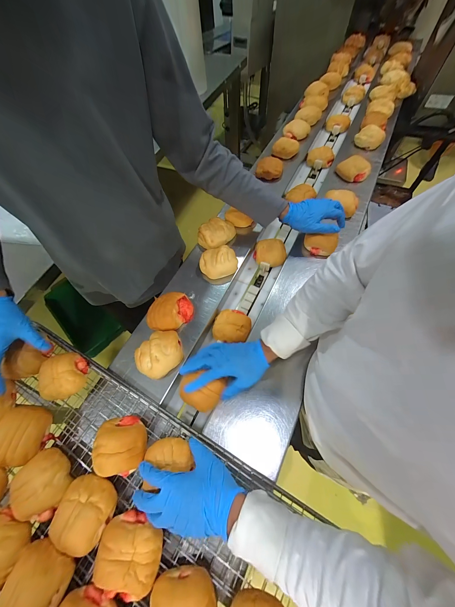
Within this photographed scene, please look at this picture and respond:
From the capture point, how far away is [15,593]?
29.0 cm

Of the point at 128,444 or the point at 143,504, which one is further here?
the point at 128,444

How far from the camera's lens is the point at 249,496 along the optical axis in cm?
30.4

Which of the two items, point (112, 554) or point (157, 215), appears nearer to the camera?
point (112, 554)

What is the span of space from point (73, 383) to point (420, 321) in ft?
1.812

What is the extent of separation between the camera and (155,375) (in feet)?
1.522

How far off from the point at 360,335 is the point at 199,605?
0.420 metres

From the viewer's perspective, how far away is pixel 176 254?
72.6 centimetres

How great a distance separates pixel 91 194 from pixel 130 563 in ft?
2.040

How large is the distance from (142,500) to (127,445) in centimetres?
8.1

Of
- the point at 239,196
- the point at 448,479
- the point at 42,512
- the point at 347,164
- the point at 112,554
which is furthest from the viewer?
the point at 347,164

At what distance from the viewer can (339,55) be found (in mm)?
980

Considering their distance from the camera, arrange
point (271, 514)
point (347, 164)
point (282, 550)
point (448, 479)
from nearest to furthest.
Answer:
1. point (448, 479)
2. point (282, 550)
3. point (271, 514)
4. point (347, 164)

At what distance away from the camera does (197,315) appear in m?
0.551

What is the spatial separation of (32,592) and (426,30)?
8.473ft

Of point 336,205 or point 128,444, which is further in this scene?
point 336,205

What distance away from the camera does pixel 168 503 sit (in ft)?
1.030

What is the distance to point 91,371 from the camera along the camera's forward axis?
468mm

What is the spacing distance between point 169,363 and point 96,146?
0.429 meters

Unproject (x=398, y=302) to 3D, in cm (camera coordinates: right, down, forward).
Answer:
(17.4, -0.1, 22.5)

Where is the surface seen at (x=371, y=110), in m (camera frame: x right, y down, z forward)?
(0.556, -0.745, 0.853)

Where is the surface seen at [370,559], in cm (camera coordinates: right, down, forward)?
(15.9, 28.5, 24.6)

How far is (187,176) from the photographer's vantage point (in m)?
0.543
